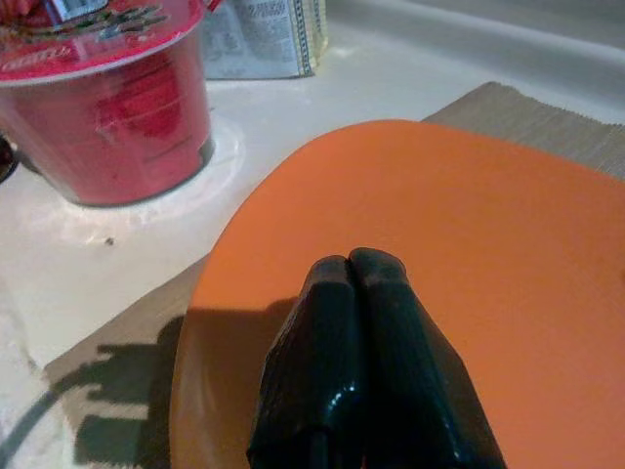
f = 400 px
### Is it point (318, 30) or point (134, 344) that's closer to the camera?
Options: point (318, 30) | point (134, 344)
point (134, 344)

### Which is closer to the camera if you compare point (368, 310) and point (95, 232)?
Options: point (368, 310) | point (95, 232)
point (368, 310)

### Give me the depth of point (145, 384).
Options: 70.6 cm | 34.0 cm | 146.3 cm | 16.4 cm
16.4 cm

### Straight-line distance, point (368, 310) to point (179, 243)?
Options: 77.1 cm | 17.2 cm | 36.5 cm | 8.2 cm
17.2 cm

### Distance, point (318, 30) to point (134, 344)?
Options: 18.9 cm | 39.8 cm | 57.8 cm | 27.5 cm
27.5 cm

### Can you tell how far point (179, 243) is from the camera?
Options: 10.3 cm | 47.5 cm | 22.1 cm | 4.8 cm
22.1 cm

### How far is point (95, 232) from point (145, 384)?
Options: 1.4 cm | 11.1 cm | 5.6 cm | 2.8 cm
11.1 cm

